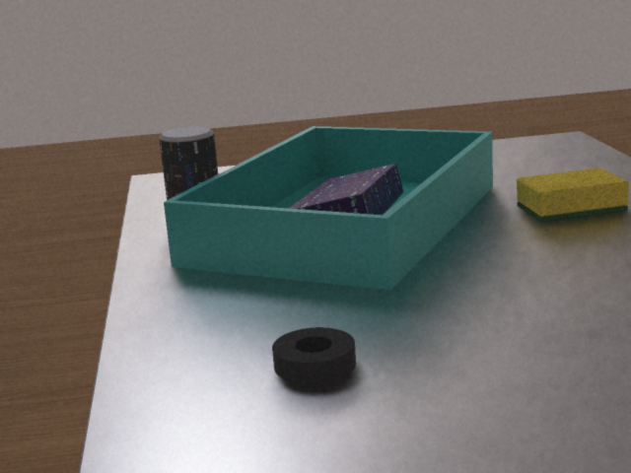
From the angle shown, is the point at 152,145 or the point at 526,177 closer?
the point at 526,177

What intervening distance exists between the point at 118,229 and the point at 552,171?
2.88 meters

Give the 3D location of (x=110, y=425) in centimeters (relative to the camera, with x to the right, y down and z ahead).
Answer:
(-15.7, 14.5, 74.5)

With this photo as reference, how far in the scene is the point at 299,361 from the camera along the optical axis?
0.79 metres

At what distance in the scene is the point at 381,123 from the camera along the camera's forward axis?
5.60 m

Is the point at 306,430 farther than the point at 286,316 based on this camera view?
No

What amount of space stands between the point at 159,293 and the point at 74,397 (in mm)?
1688

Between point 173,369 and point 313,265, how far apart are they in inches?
8.74

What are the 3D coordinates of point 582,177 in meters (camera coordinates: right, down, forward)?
(0.322, -0.071, 1.174)

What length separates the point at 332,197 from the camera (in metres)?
1.04

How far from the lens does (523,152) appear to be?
1.46m

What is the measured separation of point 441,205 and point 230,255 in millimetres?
246

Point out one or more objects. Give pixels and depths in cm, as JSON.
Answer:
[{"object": "sponge", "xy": [572, 194], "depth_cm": 113.6}]

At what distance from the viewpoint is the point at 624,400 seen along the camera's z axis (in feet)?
2.39

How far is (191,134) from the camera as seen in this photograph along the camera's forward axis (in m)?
1.15

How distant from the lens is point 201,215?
103.9 centimetres

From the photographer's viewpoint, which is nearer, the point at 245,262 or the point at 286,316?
the point at 286,316

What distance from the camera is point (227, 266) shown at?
3.432 ft
